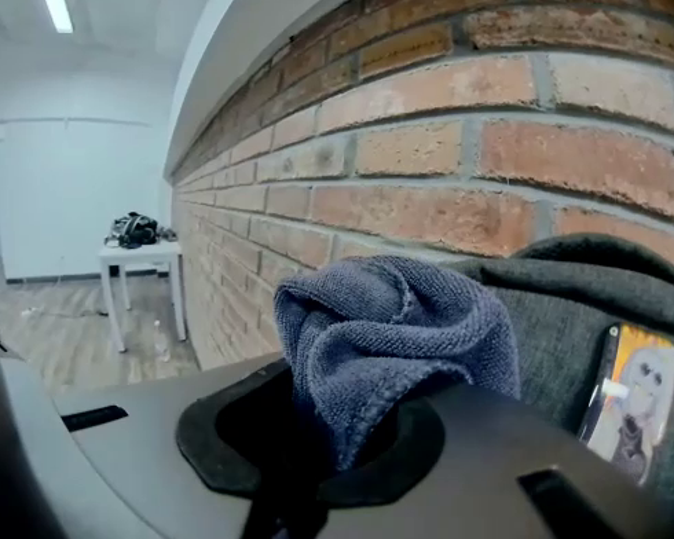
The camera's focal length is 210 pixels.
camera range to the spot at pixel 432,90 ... 13.7 cm.
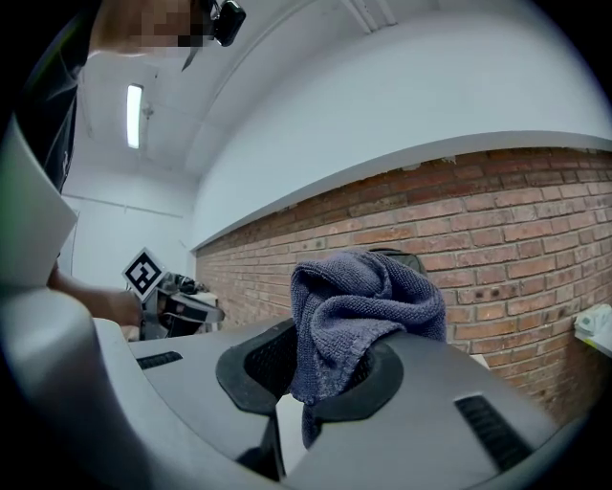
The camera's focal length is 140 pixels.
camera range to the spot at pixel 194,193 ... 262.8 cm.
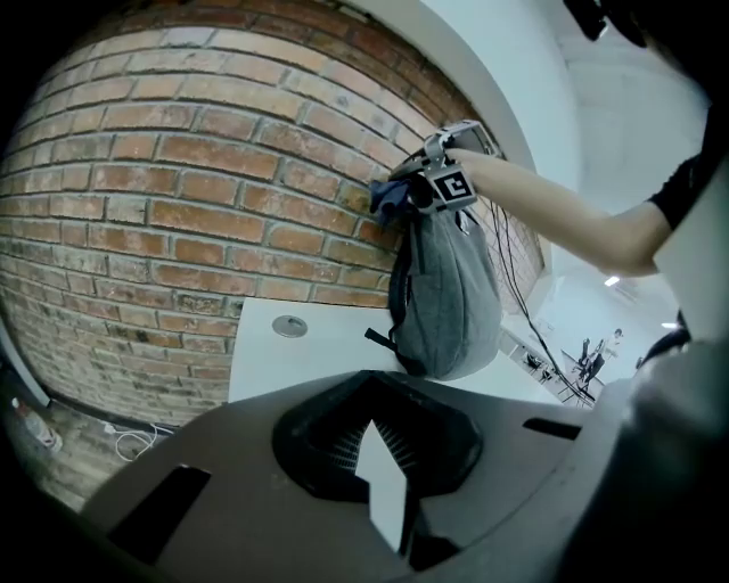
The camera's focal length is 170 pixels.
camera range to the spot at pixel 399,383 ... 8.7 cm.
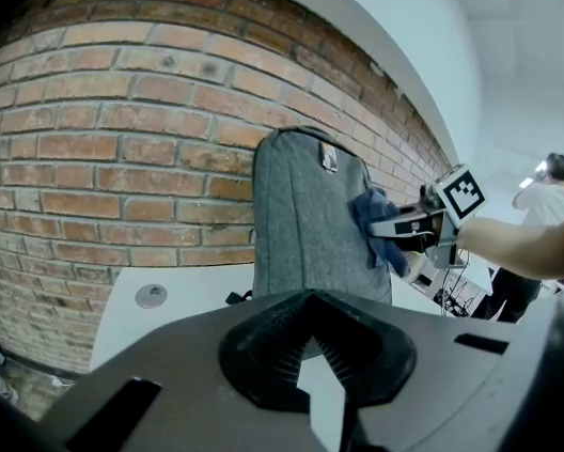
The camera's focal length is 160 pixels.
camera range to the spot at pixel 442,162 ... 79.4 cm.
